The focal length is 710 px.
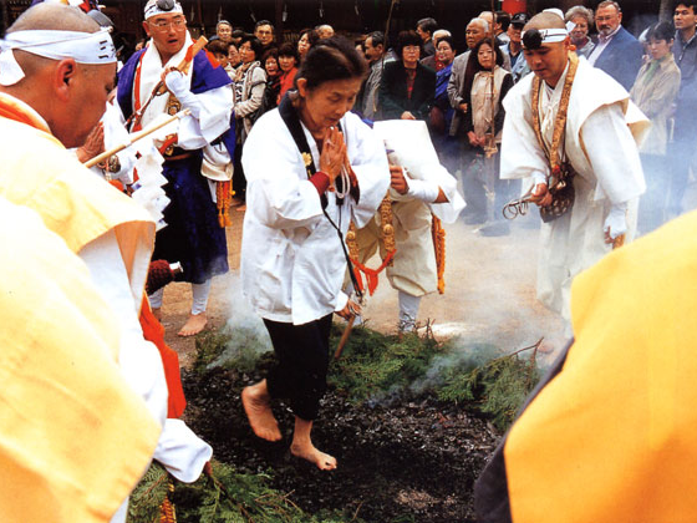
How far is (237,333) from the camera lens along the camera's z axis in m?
4.66

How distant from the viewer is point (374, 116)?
779 cm

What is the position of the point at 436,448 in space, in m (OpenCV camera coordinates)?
(0.43, 0.91, 3.46)

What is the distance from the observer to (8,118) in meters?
1.58

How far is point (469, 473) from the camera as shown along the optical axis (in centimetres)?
326

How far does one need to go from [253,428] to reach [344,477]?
0.61m

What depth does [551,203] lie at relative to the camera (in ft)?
13.6

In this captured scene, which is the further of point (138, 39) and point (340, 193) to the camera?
point (138, 39)

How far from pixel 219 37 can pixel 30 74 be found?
7.82 m

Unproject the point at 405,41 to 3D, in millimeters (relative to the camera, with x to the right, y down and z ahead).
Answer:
(596, -2311, 7468)

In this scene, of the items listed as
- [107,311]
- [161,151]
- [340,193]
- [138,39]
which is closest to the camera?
[107,311]

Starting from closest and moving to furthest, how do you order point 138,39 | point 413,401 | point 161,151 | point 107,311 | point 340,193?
point 107,311 < point 340,193 < point 413,401 < point 161,151 < point 138,39

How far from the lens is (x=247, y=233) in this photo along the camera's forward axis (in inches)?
129

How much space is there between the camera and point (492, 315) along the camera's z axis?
519 centimetres

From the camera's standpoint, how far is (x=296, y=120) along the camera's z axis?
10.3 feet

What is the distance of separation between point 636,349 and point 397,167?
285 centimetres

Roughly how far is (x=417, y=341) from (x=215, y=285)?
7.43 ft

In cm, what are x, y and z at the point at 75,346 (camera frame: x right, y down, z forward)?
(-36, 11, 93)

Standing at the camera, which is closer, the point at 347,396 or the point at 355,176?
the point at 355,176

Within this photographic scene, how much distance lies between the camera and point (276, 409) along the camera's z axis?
3.89m

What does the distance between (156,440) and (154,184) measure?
3.41 m

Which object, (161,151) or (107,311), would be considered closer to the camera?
(107,311)

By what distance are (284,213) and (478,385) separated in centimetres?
169
